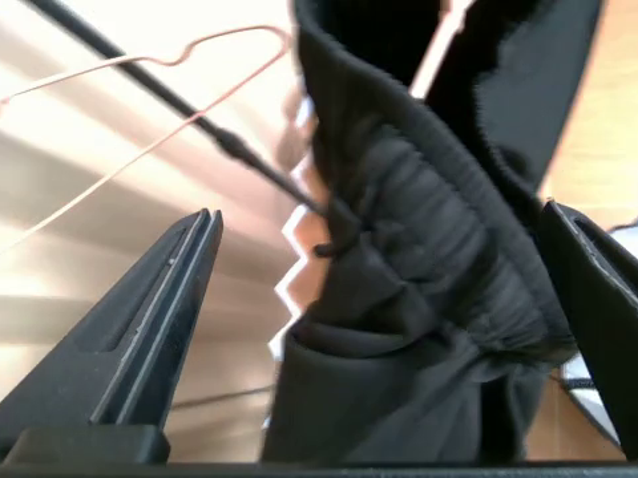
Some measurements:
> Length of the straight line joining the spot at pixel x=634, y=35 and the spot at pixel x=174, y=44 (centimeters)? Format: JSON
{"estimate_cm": 125}
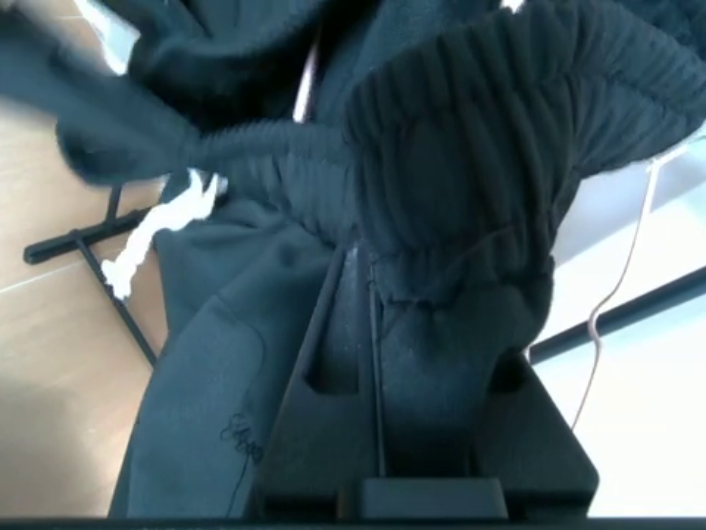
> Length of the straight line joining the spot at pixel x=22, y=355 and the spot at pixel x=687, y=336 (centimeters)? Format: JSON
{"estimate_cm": 128}
